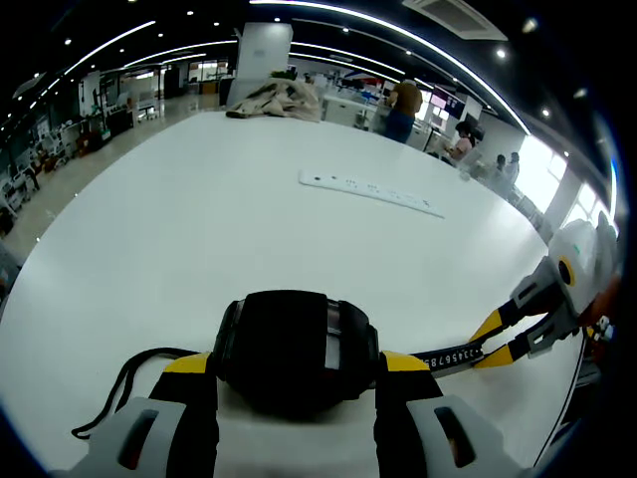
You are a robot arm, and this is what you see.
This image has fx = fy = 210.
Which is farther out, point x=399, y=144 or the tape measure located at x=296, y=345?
Point x=399, y=144.
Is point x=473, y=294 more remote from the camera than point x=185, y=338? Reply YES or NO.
YES.
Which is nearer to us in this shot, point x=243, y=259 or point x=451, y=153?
Point x=243, y=259.
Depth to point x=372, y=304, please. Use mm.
About 191 millimetres.
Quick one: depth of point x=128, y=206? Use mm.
About 221 millimetres.
